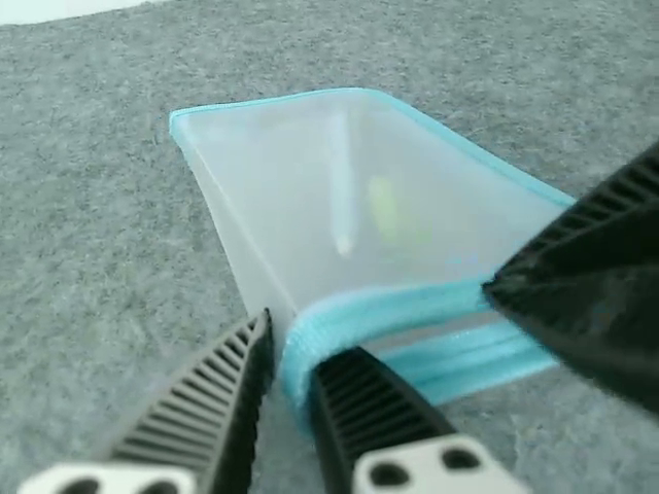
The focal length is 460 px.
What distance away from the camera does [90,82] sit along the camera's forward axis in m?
0.280

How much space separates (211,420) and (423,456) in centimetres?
4.1

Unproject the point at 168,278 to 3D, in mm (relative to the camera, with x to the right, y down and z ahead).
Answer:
(-73, 13, 211)

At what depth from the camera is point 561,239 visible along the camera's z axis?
0.105m

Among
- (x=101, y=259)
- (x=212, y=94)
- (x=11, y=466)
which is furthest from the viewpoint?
(x=212, y=94)

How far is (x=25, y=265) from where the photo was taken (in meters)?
0.218

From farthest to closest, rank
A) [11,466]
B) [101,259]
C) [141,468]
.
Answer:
[101,259], [11,466], [141,468]

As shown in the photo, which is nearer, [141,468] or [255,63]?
[141,468]

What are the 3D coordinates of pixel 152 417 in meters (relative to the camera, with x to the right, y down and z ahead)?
(-0.034, 0.032, 0.090)

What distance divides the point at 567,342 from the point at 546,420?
4.07 inches

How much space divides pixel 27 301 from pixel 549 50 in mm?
308

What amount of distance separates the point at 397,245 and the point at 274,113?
0.326ft

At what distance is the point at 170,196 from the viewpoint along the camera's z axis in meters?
0.234

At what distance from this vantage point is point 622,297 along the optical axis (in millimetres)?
81

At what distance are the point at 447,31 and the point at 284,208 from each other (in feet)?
0.561

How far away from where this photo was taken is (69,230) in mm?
226

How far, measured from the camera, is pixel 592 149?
0.775ft

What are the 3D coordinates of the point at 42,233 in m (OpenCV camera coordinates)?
(-0.139, -0.008, 0.226)

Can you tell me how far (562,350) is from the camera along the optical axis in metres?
0.091

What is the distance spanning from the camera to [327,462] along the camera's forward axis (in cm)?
8.9

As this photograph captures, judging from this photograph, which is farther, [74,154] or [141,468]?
[74,154]

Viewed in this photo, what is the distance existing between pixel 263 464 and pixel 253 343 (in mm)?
78
